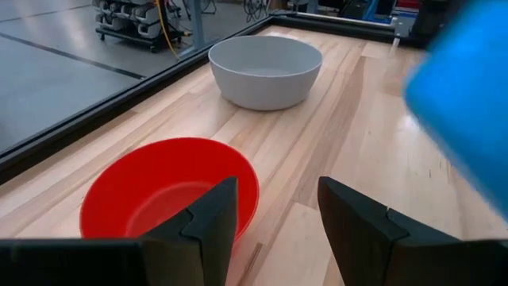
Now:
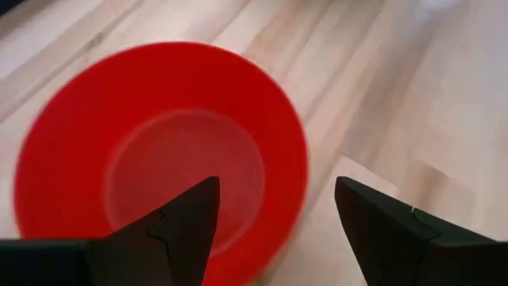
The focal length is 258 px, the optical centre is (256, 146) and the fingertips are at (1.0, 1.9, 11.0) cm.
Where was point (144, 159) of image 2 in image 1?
[156, 211]
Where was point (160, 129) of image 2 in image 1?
[168, 193]
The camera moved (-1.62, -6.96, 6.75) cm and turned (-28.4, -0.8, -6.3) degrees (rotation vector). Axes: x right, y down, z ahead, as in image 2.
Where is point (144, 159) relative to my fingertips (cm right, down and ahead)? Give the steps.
In image 1: (156, 211)
Lens distortion: small
Without the rotation = (156, 211) rotated by (28.4, 0.8, 6.3) degrees = (160, 69)
Shift in y = 69 − 159 = -90 px
Pixels from centre = 69 − 146 = -77 px
Depth = (focal length × move down − pixels from centre × move ahead) ÷ shift = (258 × (-6.96) − (-77) × 6.75) ÷ (-90) = (-1795.68 − (-519.75)) ÷ (-90) = -1275.93 ÷ (-90) = 14.2 cm
Right of the camera = (x − centre x) × depth ÷ focal length = (144 − 256) × 14.2 ÷ 258 = -6.2 cm
Down from the camera = (y − centre y) × depth ÷ focal length = (159 − 146) × 14.2 ÷ 258 = 0.7 cm
From the fingertips = (right, down, depth) − fingertips = (-6.2, 0.7, 14.2) − (1.0, 1.9, 11.0) = (-7.2, -1.2, 3.2) cm
Between the fingers? no
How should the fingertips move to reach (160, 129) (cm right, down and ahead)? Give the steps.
In image 1: (168, 193)
Lens distortion: small
Without the rotation = (168, 193) rotated by (28.4, 0.8, 6.3) degrees = (171, 52)
Shift in y = 52 − 129 = -77 px
Pixels from centre = 52 − 146 = -94 px
Depth = (focal length × move down − pixels from centre × move ahead) ÷ shift = (258 × (-6.96) − (-94) × 6.75) ÷ (-77) = (-1795.68 − (-634.5)) ÷ (-77) = -1161.18 ÷ (-77) = 15.1 cm
Right of the camera = (x − centre x) × depth ÷ focal length = (160 − 256) × 15.1 ÷ 258 = -5.6 cm
Down from the camera = (y − centre y) × depth ÷ focal length = (129 − 146) × 15.1 ÷ 258 = -1.0 cm
From the fingertips = (right, down, depth) − fingertips = (-5.6, -1.0, 15.1) − (1.0, 1.9, 11.0) = (-6.6, -2.9, 4.1) cm
Between the fingers? no
